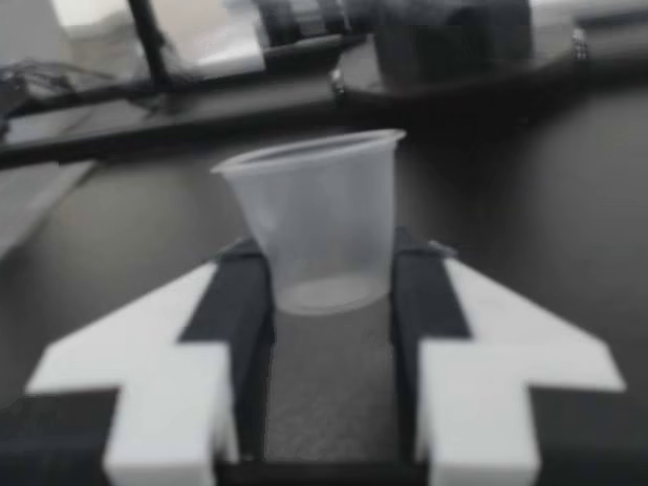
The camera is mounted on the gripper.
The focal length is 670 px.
Question: Looking at this photo, what's the depth of the point at (466, 87)?
Answer: Roughly 47 cm from the viewpoint.

Question: For this image, is the point at (350, 81) less than 100 cm away from the camera?
Answer: yes

Question: Calculate the distance from the point at (534, 45) to the point at (446, 123).
Answer: roughly 9 cm

